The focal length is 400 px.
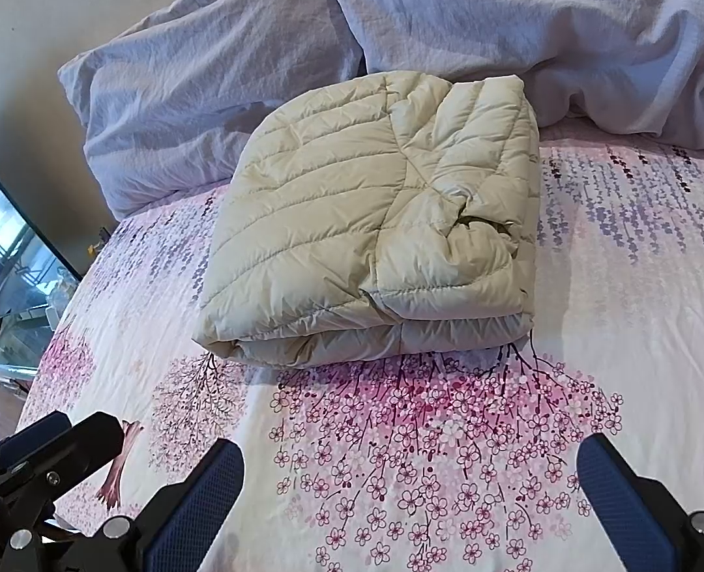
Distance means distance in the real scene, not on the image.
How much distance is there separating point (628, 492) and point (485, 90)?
13.46 inches

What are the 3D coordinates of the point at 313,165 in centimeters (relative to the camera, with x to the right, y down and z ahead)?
(-3.5, -10.6, 34.3)

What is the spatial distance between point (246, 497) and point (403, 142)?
321 mm

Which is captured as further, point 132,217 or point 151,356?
point 132,217

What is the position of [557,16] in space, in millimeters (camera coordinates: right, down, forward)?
(194, -286, 305)

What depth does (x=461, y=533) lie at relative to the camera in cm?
21.2

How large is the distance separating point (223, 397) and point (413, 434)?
0.178 meters

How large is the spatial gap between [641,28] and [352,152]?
34.0 centimetres

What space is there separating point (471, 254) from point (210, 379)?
26.7 cm

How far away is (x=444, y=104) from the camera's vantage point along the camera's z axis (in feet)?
1.099

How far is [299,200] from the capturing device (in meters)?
0.311

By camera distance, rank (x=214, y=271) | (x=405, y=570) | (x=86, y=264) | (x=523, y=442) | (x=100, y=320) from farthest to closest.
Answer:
1. (x=86, y=264)
2. (x=100, y=320)
3. (x=214, y=271)
4. (x=523, y=442)
5. (x=405, y=570)

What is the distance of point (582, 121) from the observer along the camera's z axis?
17.59 inches

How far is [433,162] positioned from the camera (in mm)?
308

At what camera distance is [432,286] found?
23.5cm

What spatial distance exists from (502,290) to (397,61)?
0.331 m

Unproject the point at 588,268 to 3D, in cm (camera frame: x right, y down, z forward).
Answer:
(20.2, -1.9, 30.3)

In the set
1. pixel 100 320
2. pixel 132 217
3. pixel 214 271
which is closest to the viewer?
pixel 214 271

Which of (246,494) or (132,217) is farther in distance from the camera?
(132,217)

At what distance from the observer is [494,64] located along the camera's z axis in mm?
382

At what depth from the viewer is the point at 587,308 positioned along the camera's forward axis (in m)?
0.281

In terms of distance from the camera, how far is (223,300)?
0.294m

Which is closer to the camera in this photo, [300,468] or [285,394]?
[300,468]
